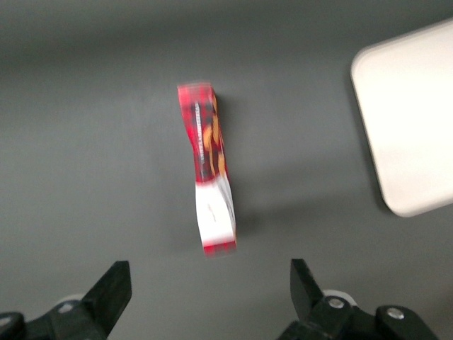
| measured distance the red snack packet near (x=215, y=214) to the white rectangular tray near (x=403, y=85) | 0.353 meters |
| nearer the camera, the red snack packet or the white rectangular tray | the red snack packet |
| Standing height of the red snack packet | 0.103 meters |
